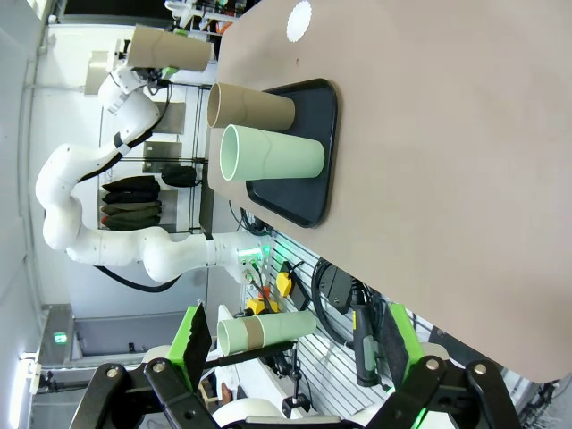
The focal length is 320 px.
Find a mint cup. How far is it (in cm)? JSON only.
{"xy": [255, 154], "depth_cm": 46.0}
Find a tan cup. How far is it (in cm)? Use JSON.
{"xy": [233, 105], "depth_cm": 54.1}
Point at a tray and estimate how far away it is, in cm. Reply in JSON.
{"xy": [298, 200], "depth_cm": 61.1}
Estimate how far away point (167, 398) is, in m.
0.08
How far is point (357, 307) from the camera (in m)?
0.62
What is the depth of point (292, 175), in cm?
52.8
